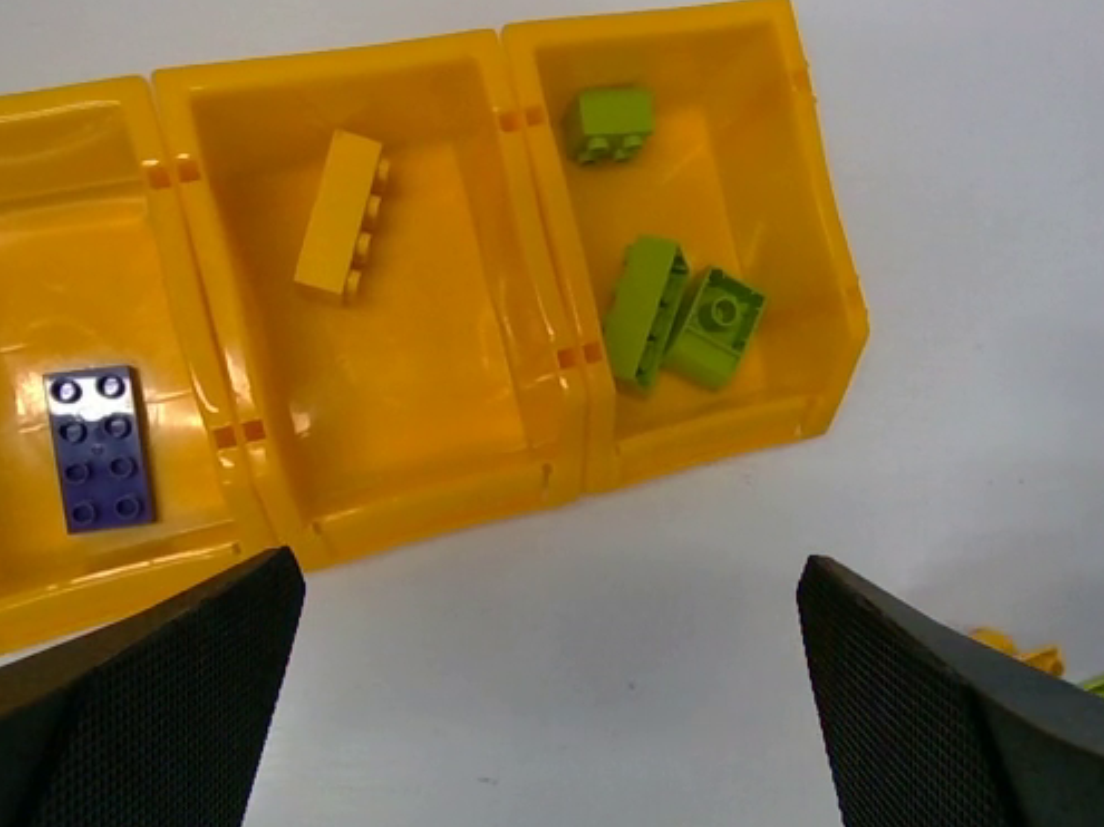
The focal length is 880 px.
<question>What's the grasp width for the orange-yellow brick seen at (344, 212)? Roughly is fine. Tell me briefly.</question>
<answer>22 mm, roughly.</answer>
<question>The purple-blue brick seen at (97, 446) length? Roughly is fine. Answer in a sentence.</question>
<answer>My estimate is 64 mm.</answer>
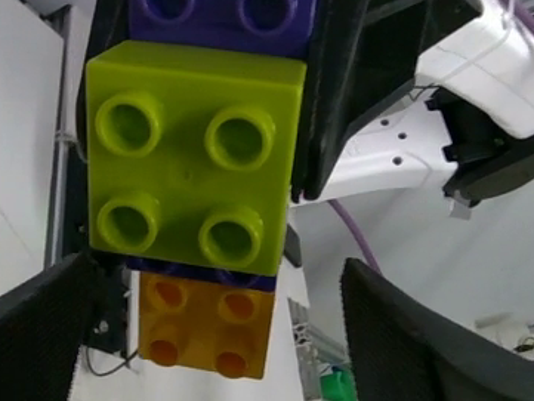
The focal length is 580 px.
<question>What's the grasp width for the orange brick? Roughly is fine. Tell me briefly.</question>
<answer>27 mm, roughly.</answer>
